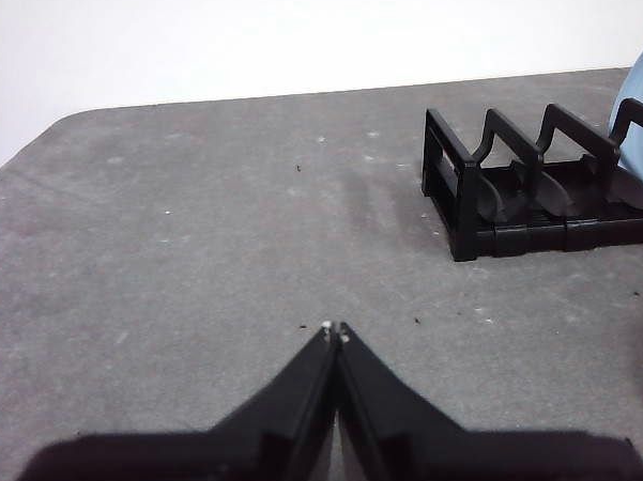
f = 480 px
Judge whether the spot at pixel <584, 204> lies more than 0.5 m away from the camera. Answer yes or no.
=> No
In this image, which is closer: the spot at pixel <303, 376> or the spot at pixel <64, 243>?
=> Of the spot at pixel <64, 243> and the spot at pixel <303, 376>, the one nearer the lens is the spot at pixel <303, 376>.
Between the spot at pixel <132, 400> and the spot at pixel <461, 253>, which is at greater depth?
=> Checking the spot at pixel <132, 400> against the spot at pixel <461, 253>, the farther from the camera turns out to be the spot at pixel <461, 253>.
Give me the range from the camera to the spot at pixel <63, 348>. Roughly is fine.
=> Seen from the camera, the spot at pixel <63, 348> lies at a depth of 0.31 m.
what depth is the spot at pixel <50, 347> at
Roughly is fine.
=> Seen from the camera, the spot at pixel <50, 347> lies at a depth of 0.31 m.
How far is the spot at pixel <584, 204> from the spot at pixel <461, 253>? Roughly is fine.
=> Taking depth into account, the spot at pixel <584, 204> and the spot at pixel <461, 253> are 0.10 m apart.
